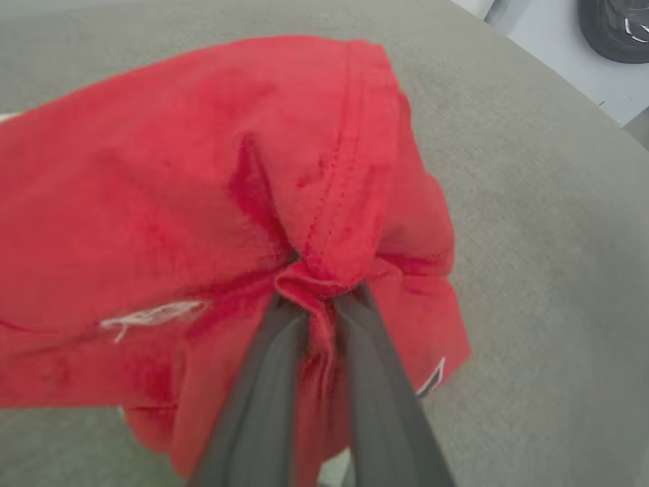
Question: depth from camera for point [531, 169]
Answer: 263 mm.

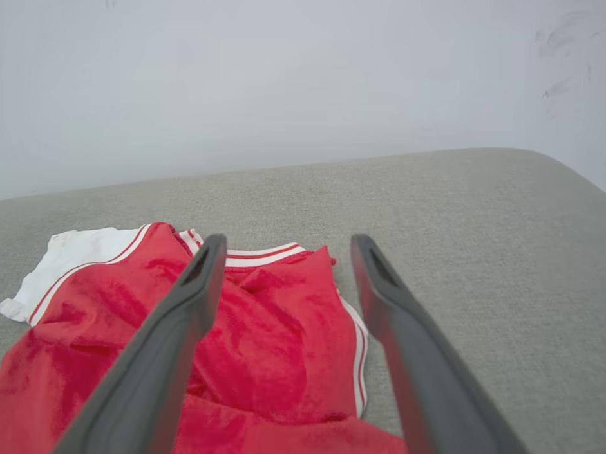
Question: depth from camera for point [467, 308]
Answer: 250 mm.

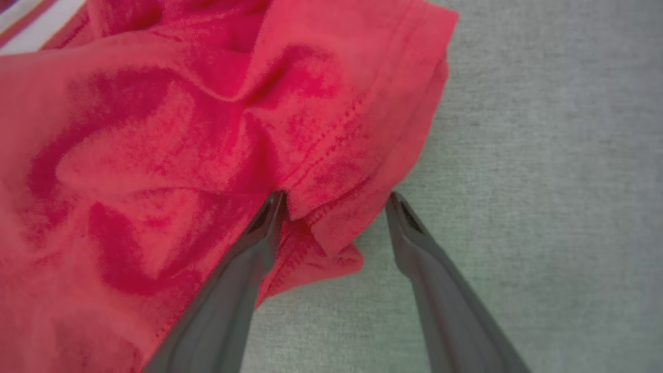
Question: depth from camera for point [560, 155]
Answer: 104 mm.

